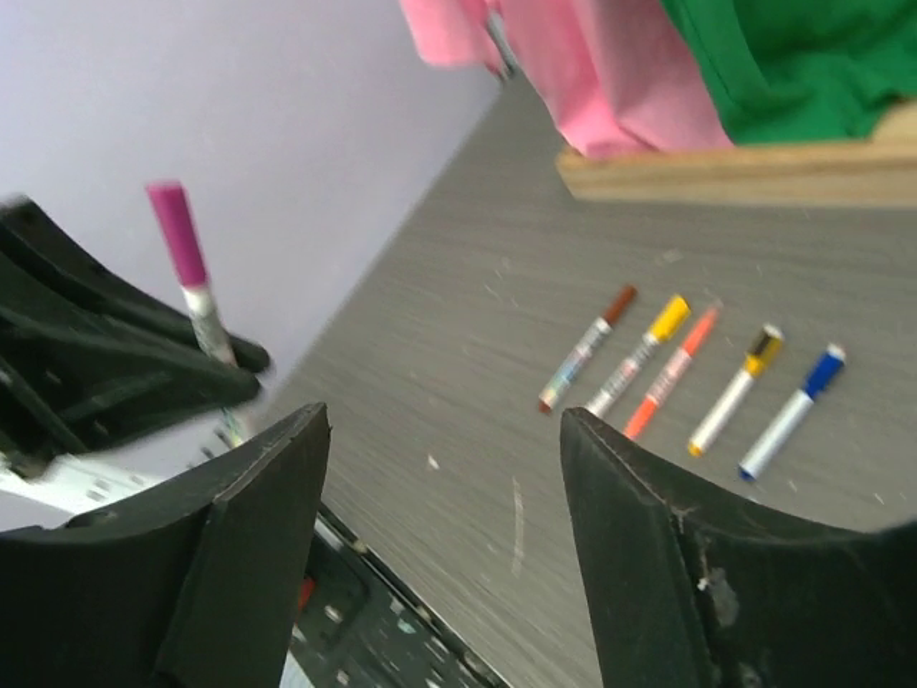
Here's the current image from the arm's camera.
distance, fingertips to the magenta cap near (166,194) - 13.4cm
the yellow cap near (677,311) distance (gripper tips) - 37.7cm
